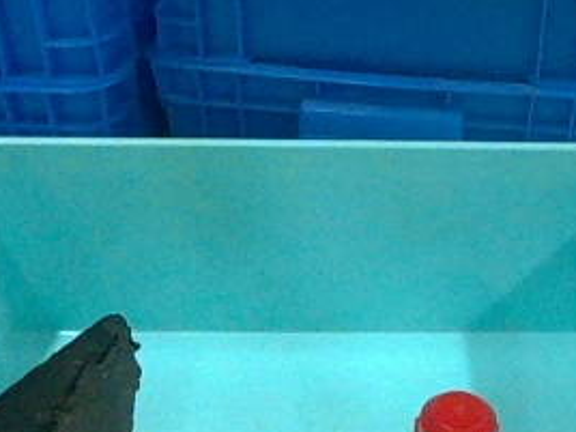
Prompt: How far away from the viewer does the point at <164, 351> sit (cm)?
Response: 40.8 centimetres

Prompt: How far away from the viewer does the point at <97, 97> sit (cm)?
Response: 53.7 centimetres

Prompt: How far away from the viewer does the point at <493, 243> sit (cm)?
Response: 37.5 centimetres

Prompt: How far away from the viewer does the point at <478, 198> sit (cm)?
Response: 36.5 centimetres

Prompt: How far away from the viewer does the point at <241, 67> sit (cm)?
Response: 54.5 centimetres

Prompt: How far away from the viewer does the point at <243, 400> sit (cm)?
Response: 37.7 centimetres

